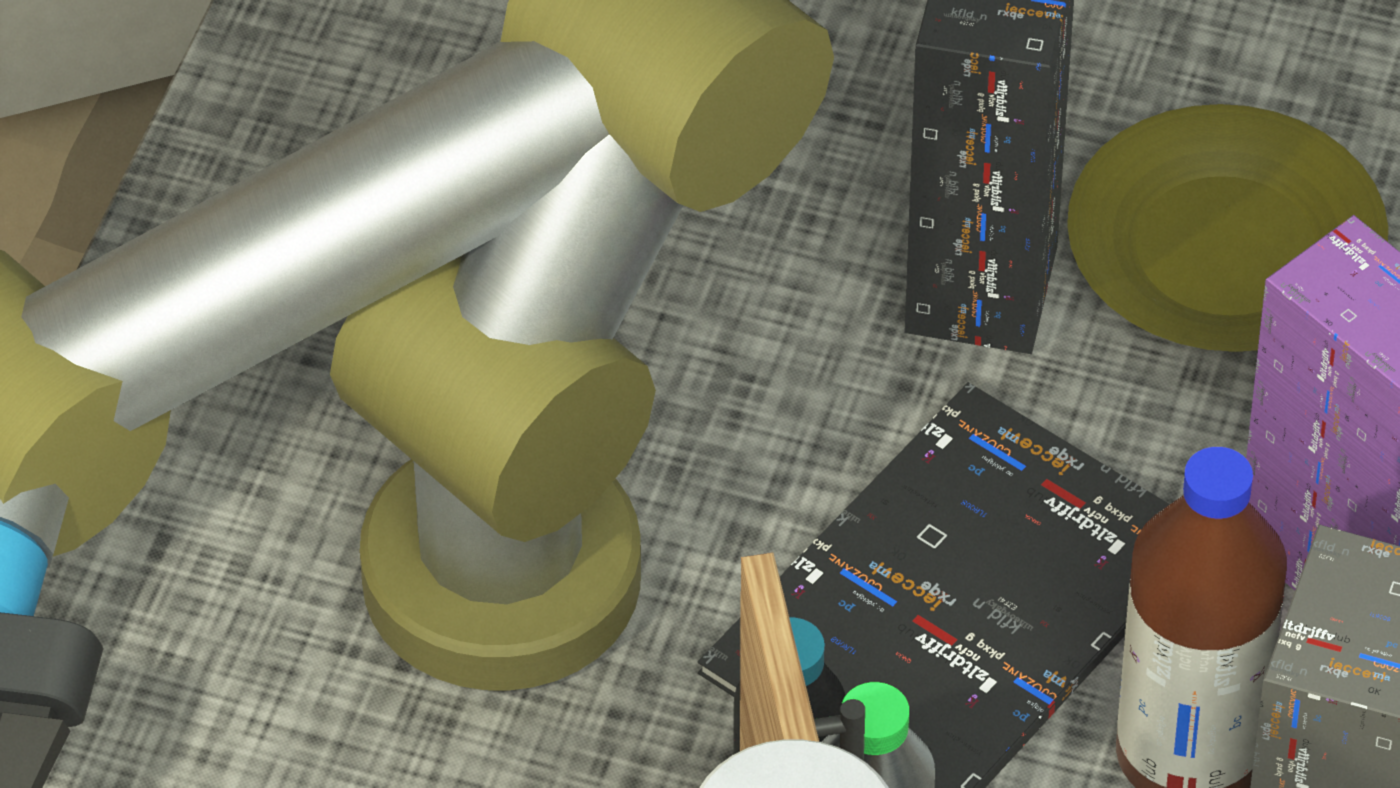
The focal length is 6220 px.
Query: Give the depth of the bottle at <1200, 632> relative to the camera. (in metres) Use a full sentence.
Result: Along the camera's viewing axis, the bottle at <1200, 632> is 2.8 m out.
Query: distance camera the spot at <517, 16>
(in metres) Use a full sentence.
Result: Measured from the camera, the spot at <517, 16> is 2.8 m away.
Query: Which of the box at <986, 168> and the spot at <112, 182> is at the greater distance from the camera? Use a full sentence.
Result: Of the box at <986, 168> and the spot at <112, 182>, the more remote from the camera is the spot at <112, 182>.
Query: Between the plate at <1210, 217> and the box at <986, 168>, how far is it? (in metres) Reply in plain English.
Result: Straight-line distance, the box at <986, 168> to the plate at <1210, 217>: 0.2 m.
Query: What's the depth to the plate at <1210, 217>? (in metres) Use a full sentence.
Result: By my estimate, the plate at <1210, 217> is 3.1 m from the camera.
